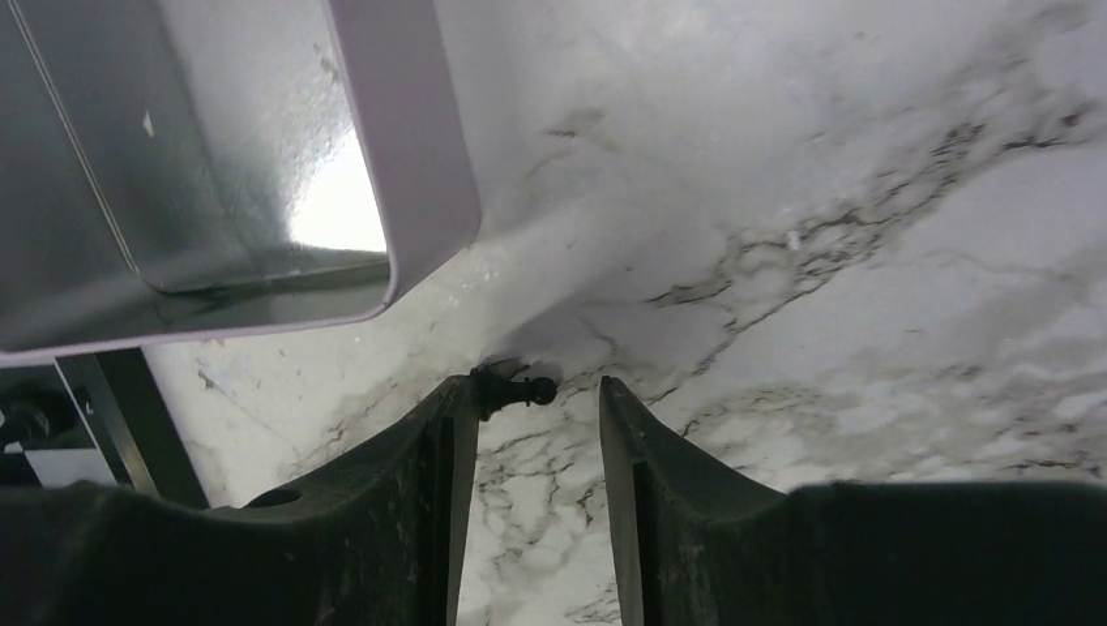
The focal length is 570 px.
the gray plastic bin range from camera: 0.16 m
